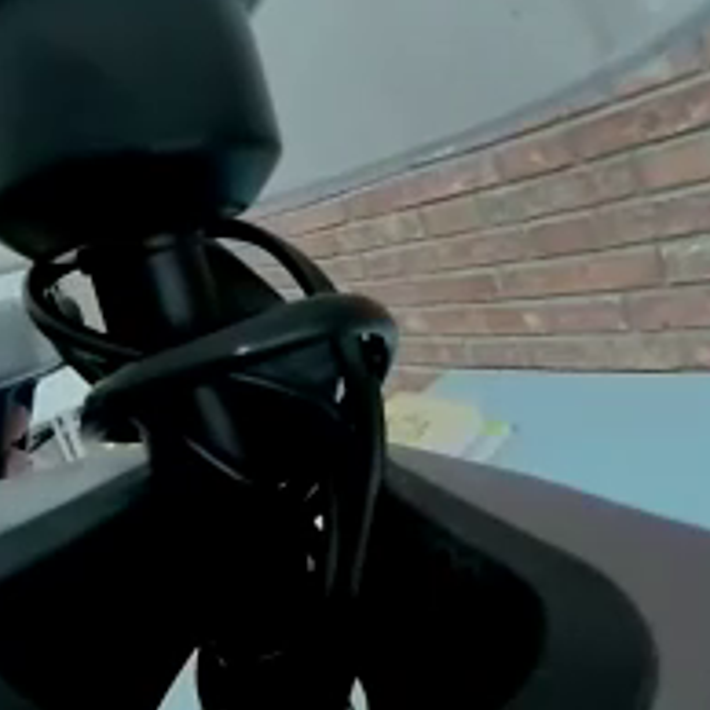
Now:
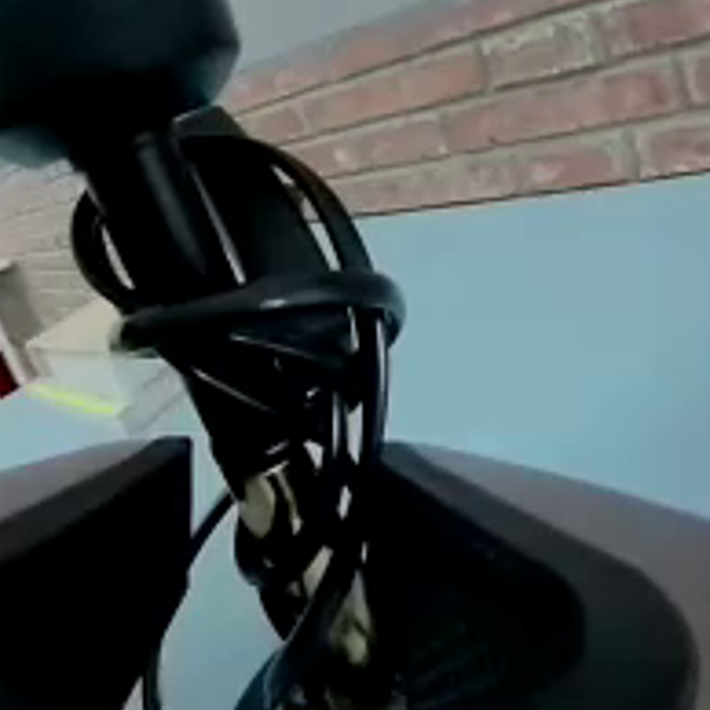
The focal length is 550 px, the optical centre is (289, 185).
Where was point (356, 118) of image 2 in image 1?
[547, 292]
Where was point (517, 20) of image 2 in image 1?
[691, 232]
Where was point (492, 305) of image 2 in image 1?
[659, 476]
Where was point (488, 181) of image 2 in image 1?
[659, 355]
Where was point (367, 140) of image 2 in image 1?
[556, 310]
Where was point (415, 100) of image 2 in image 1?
[600, 284]
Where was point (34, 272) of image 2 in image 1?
hidden
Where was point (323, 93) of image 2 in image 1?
[519, 267]
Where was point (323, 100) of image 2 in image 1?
[519, 272]
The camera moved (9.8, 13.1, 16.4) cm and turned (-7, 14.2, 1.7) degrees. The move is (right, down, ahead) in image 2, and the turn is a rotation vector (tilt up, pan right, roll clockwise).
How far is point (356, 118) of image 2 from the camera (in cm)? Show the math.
Match in image 1: (547, 292)
Lens distortion: too large to triangulate
Depth ≈ 66.9 cm
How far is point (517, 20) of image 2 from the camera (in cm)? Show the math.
Match in image 1: (691, 232)
Lens distortion: too large to triangulate
Depth ≈ 51.0 cm
